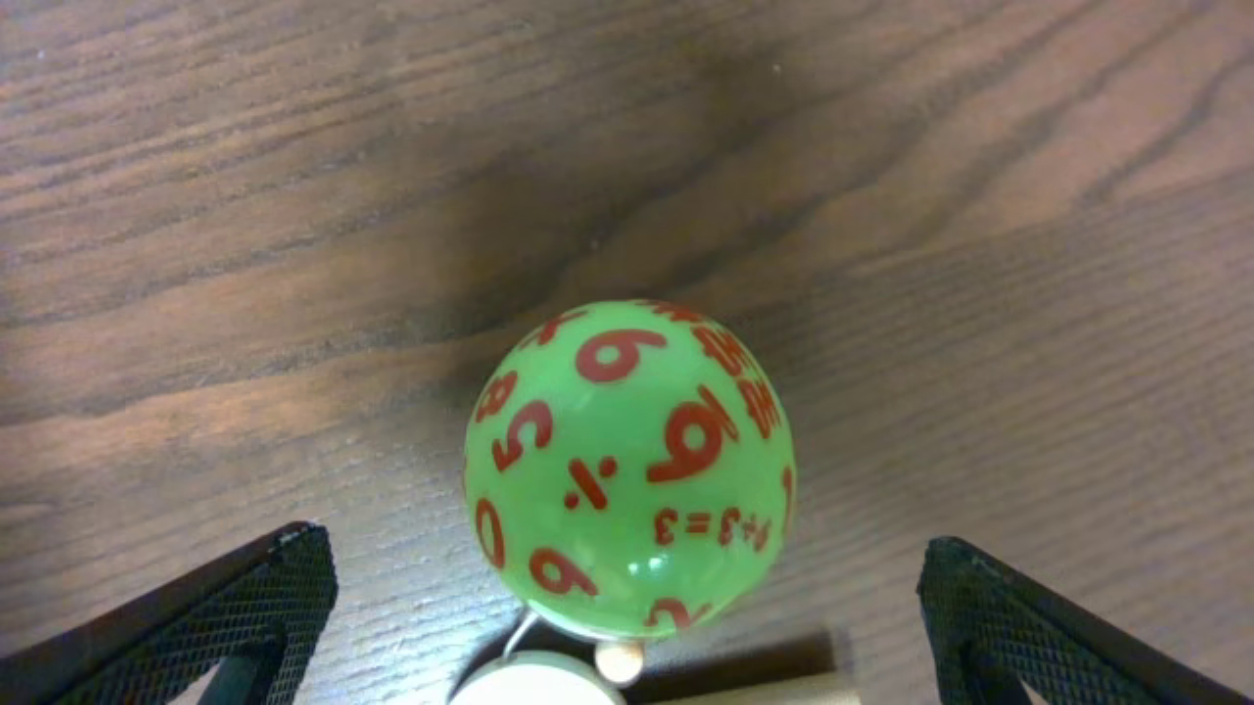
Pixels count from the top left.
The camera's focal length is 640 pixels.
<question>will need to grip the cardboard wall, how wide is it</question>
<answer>There isn't a cardboard wall in this view.</answer>
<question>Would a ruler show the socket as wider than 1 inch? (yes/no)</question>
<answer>I don't see the socket anywhere in the frame.</answer>
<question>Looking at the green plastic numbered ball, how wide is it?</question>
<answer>Approximately 2 inches.</answer>
